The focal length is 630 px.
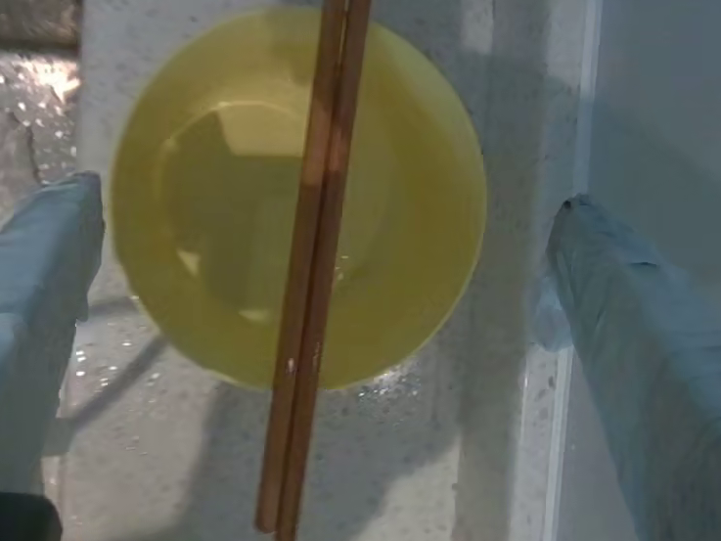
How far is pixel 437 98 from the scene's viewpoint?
8.45 inches

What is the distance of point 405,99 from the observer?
225 millimetres

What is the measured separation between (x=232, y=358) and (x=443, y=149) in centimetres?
10.2

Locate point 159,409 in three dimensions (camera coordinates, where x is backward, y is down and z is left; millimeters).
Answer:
(-243, 55, 80)

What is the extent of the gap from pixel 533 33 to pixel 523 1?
1.5cm

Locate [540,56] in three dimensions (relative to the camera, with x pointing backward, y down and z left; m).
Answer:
(-0.226, -0.075, -0.061)

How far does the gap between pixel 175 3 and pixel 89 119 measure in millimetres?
55

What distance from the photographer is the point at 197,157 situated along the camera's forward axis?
0.764 ft

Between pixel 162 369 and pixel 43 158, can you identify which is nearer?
pixel 162 369

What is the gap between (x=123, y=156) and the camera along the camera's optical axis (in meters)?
0.206

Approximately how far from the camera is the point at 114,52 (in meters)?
0.222

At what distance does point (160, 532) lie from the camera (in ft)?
0.800

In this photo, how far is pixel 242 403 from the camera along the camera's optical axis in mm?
250

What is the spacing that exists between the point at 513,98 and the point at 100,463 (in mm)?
211

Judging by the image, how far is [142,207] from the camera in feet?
0.721

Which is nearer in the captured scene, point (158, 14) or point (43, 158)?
point (158, 14)

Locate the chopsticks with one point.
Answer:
(324, 210)

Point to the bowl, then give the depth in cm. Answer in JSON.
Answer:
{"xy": [422, 181], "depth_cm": 23.6}
